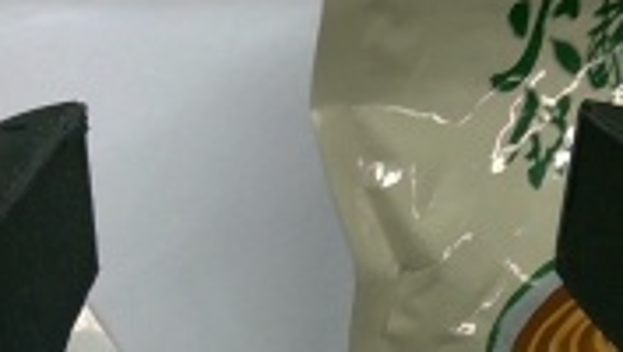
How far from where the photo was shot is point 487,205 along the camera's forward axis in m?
0.157

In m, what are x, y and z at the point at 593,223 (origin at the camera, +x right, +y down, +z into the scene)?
(0.038, 0.007, 0.105)

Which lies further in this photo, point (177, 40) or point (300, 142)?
point (177, 40)

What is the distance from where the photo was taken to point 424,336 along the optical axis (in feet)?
0.509

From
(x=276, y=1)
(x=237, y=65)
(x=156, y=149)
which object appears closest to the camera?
(x=156, y=149)

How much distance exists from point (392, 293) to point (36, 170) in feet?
0.270

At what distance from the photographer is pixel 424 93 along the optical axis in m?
0.154

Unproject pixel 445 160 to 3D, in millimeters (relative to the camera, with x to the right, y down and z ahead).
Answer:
(27, -3, 155)

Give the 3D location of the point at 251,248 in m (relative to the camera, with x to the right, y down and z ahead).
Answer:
(-0.017, 0.020, 0.213)

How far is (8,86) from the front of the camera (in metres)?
0.250

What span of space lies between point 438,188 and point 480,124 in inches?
0.66

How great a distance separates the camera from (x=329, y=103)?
0.475 ft

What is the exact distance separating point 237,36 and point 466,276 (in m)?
0.154

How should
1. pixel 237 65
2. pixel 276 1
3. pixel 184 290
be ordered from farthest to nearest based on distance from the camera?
pixel 276 1, pixel 237 65, pixel 184 290

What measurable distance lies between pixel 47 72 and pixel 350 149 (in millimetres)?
150

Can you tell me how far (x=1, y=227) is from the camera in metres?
0.078

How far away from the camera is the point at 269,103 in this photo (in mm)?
255

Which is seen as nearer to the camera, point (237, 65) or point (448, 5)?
point (448, 5)

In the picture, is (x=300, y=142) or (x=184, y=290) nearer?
(x=184, y=290)

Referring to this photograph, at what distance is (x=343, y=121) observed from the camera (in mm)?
146

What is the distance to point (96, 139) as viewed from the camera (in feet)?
0.777

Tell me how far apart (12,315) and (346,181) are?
0.077 metres
